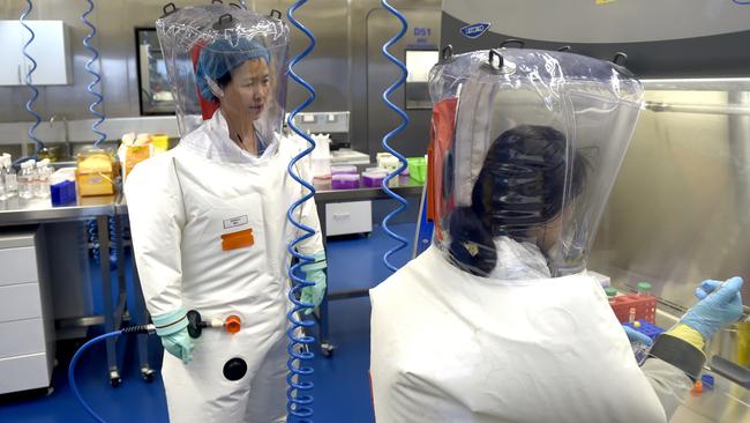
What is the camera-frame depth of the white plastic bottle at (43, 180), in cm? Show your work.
Opposite edges: (44, 158), (44, 198)
Physical size across the view: about 20.2 cm
Size in the image = 198 - 158 = 40 px
Focal length: about 580 px
Depth = focal length * physical size / size in the image = 580 * 20.2 / 40 = 292.9 cm
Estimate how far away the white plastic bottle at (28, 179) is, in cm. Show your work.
Opposite edges: (27, 160), (27, 198)
Physical size across the view: about 19.5 cm
Size in the image = 198 - 160 = 38 px
Depth = focal length * physical size / size in the image = 580 * 19.5 / 38 = 297.6 cm
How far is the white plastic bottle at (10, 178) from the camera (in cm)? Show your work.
Opposite edges: (7, 153), (7, 198)
Physical size across the view: about 23.2 cm
Size in the image = 198 - 153 = 45 px
Depth = focal length * physical size / size in the image = 580 * 23.2 / 45 = 299.0 cm
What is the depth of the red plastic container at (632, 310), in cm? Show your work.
Opposite edges: (609, 303), (657, 303)
Physical size across the view: about 13.5 cm
Size in the image = 657 - 609 = 48 px
Depth = focal length * physical size / size in the image = 580 * 13.5 / 48 = 163.1 cm
